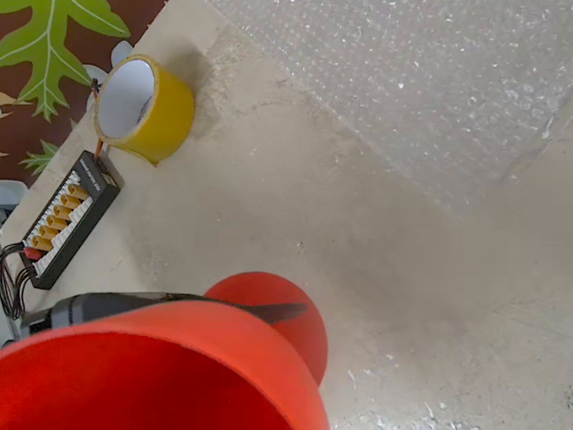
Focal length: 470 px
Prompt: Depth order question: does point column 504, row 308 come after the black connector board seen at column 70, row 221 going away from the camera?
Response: No.

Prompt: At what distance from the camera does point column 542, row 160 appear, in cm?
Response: 30.2 cm.

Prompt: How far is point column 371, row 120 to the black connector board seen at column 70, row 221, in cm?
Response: 35.5 cm.

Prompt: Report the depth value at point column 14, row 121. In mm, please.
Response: 620 mm.

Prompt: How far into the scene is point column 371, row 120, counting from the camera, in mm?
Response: 379 mm.

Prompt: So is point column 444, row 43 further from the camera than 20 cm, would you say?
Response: Yes.

